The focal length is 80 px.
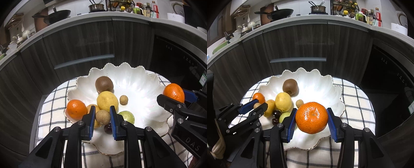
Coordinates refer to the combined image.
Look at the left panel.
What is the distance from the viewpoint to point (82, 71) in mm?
741

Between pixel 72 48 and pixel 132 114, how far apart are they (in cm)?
65.4

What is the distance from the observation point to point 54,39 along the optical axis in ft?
1.576

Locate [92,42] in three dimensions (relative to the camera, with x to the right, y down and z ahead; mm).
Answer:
(-82, -367, 574)

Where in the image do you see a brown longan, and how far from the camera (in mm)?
(102,117), 102 mm

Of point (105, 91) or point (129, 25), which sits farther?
point (129, 25)

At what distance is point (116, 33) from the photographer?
53.7cm

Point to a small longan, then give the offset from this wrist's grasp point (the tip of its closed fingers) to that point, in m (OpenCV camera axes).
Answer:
[123, 99], offset (0.061, -0.001, 0.090)

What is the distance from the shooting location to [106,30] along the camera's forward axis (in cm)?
51.0

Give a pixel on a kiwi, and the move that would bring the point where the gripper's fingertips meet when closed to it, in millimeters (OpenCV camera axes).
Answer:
[104, 84], offset (5, -45, 107)

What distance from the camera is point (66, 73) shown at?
2.400 ft

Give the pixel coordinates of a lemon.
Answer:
[107, 101]

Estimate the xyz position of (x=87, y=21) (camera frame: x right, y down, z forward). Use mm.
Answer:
(-111, -499, 441)

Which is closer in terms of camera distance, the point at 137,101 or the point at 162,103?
the point at 162,103

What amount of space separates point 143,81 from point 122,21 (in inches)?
21.62

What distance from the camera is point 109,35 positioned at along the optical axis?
0.544 m

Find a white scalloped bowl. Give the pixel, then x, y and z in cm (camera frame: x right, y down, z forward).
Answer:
(142, 82), at (13.9, -1.7, 25.3)

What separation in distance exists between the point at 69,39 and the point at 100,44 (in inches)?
10.59

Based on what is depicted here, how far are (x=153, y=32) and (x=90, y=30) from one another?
572 mm

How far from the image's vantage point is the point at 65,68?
0.688m

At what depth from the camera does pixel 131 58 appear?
713 mm

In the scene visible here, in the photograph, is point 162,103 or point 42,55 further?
point 42,55

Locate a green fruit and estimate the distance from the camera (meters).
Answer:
[127, 117], 0.157 meters
